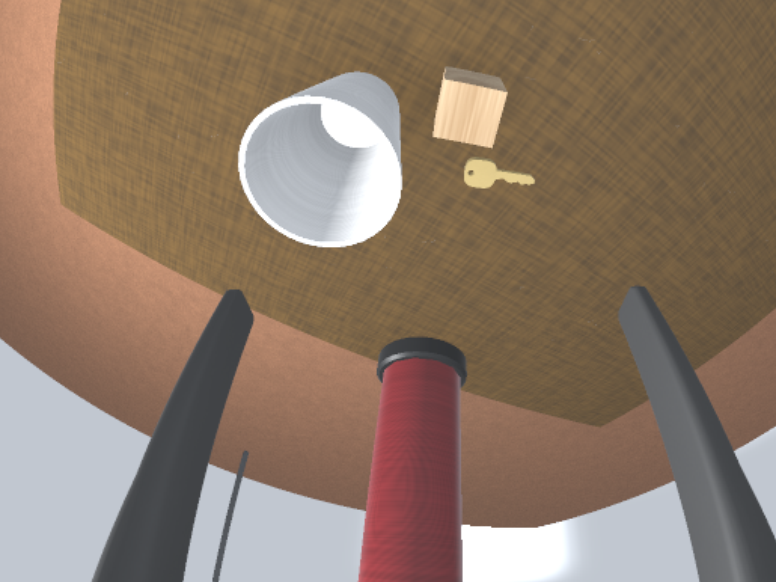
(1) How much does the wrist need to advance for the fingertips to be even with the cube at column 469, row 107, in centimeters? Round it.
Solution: 12 cm
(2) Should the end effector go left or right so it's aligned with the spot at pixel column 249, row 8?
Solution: Left
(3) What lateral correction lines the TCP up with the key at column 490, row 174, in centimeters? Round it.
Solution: Right by 4 cm
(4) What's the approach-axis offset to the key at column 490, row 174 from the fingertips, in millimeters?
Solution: 143 mm
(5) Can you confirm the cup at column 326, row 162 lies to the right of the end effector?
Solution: No
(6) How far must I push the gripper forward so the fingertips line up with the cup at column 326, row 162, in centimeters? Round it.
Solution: 13 cm
